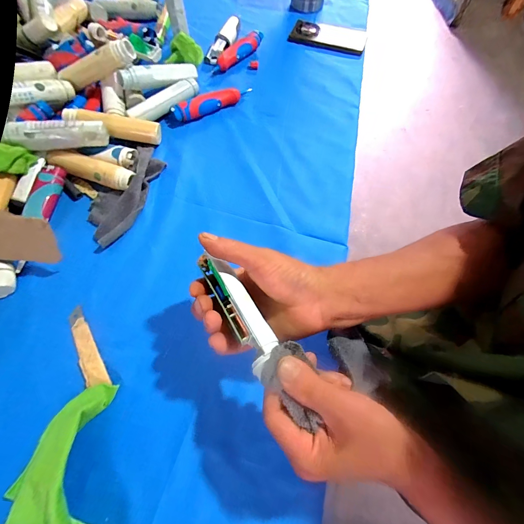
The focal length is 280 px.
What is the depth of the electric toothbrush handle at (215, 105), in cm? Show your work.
Edges: (173, 119), (250, 88)
Physical span ≈ 14.8 cm
Span in pixels = √((250 - 173)² + (119 - 88)²) = 83 px
Depth = focal length × physical span / span in pixels = 280 × 14.8 / 83 = 49.9 cm
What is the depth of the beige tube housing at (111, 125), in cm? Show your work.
Edges: (60, 115), (161, 135)
Physical span ≈ 16.3 cm
Span in pixels = √((161 - 60)² + (135 - 115)²) = 103 px
Depth = focal length × physical span / span in pixels = 280 × 16.3 / 103 = 44.3 cm
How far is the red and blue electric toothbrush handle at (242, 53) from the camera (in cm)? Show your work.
Edges: (216, 67), (262, 34)
Physical span ≈ 11.4 cm
Span in pixels = √((262 - 216)² + (67 - 34)²) = 57 px
Depth = focal length × physical span / span in pixels = 280 × 11.4 / 57 = 56.0 cm
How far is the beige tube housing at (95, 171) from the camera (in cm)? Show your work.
Edges: (47, 153), (130, 182)
Physical span ≈ 13.3 cm
Span in pixels = √((130 - 47)² + (182 - 153)²) = 88 px
Depth = focal length × physical span / span in pixels = 280 × 13.3 / 88 = 42.3 cm
